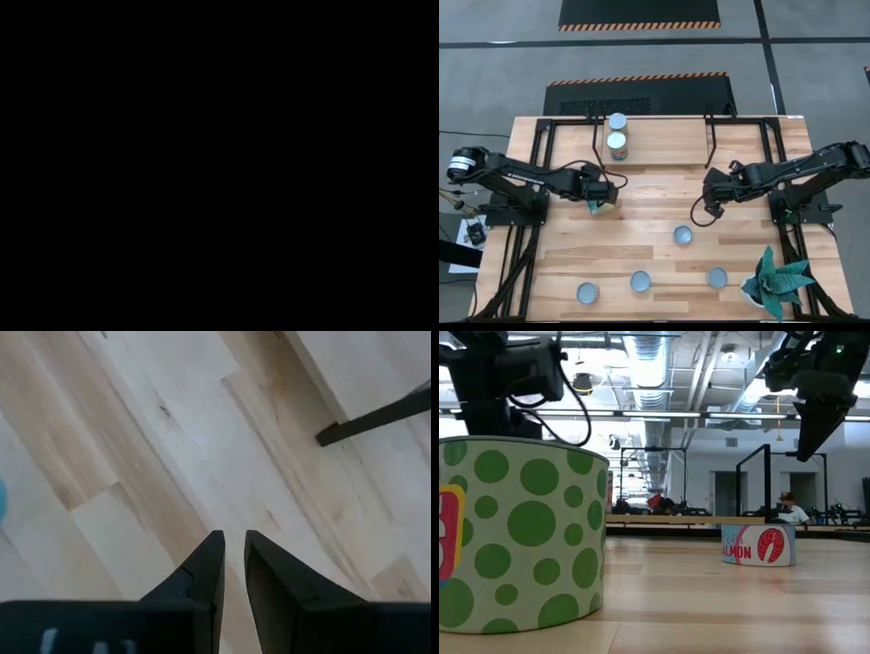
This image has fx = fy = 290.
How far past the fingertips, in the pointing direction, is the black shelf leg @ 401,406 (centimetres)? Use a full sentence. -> The forward offset of the black shelf leg @ 401,406 from the gripper's fingertips along the gripper's pointing direction is 7.0 centimetres.
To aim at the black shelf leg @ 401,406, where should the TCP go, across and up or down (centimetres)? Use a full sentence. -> The alignment correction needed for the black shelf leg @ 401,406 in the gripper's frame is 9.5 centimetres to the right and 4.5 centimetres up.
